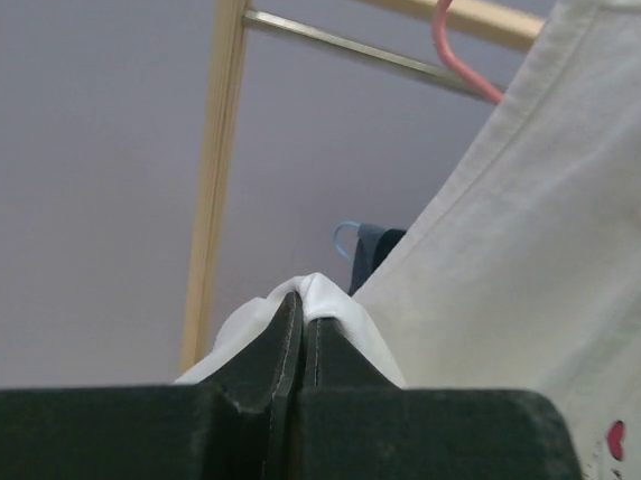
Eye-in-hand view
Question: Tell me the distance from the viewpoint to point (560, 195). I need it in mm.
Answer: About 145 mm.

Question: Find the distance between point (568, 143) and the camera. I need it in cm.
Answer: Maybe 14.2 cm.

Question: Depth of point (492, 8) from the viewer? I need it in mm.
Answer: About 227 mm.

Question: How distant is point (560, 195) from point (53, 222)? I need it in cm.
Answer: Somewhere around 43.6 cm.

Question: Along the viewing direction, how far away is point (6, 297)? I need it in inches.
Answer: Approximately 17.7 in.

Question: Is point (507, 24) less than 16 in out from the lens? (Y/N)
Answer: Y

